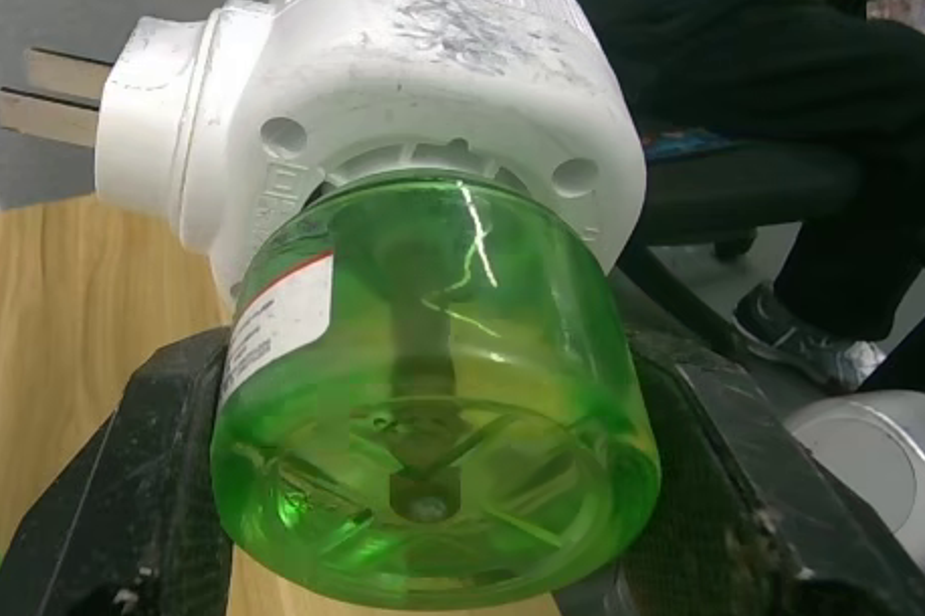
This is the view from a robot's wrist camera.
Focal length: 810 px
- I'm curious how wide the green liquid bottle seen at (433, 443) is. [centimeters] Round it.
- Approx. 4 cm.
